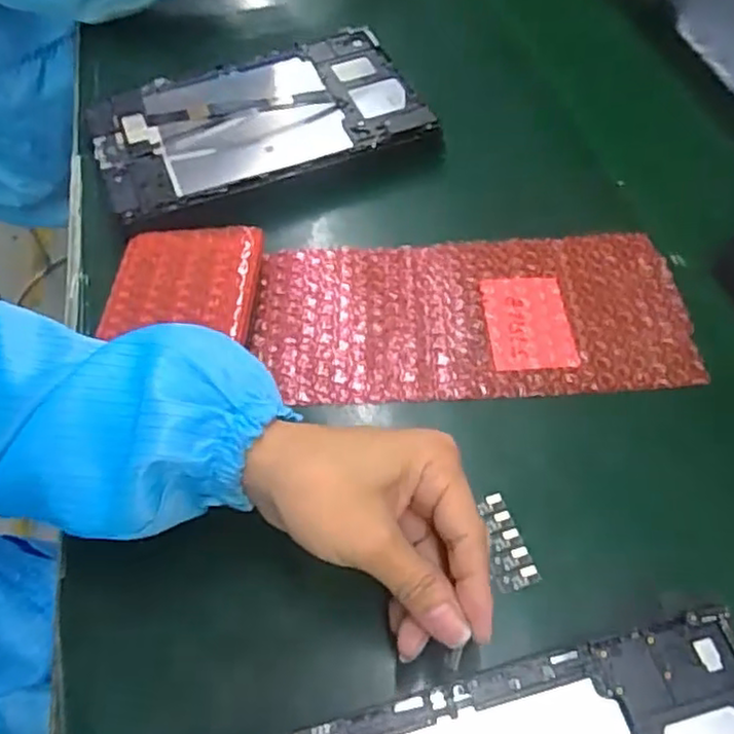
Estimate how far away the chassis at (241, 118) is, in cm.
52.3
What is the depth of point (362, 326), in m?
0.416
